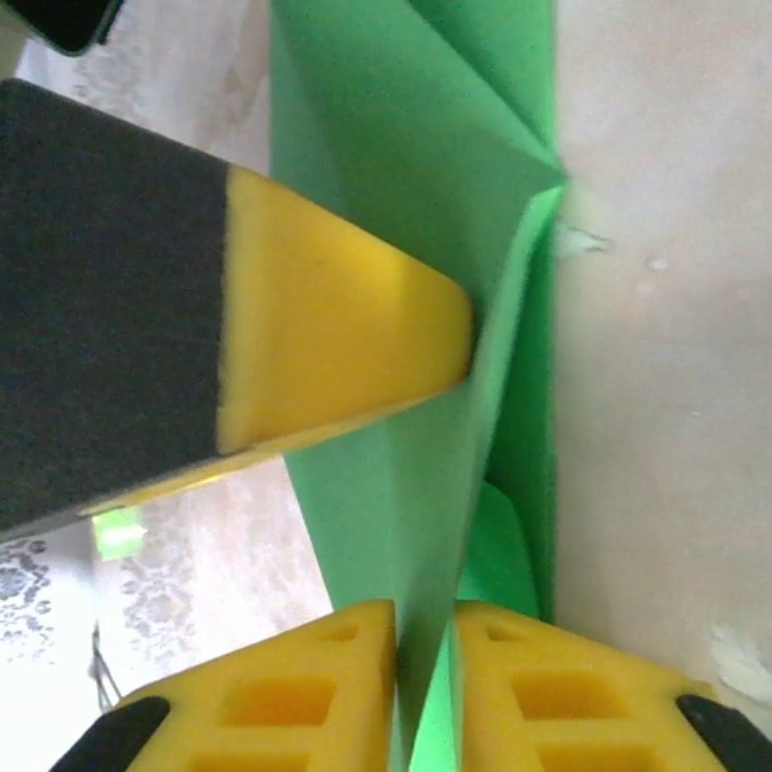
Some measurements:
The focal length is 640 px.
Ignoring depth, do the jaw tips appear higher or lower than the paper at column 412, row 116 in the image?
The jaw tips are lower in the image.

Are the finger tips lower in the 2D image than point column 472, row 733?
No.

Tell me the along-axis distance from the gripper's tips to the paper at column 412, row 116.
Something like 4.8 centimetres.

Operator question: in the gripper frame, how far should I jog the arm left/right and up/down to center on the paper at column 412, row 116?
Shift 0.3 centimetres left and 6.8 centimetres up.

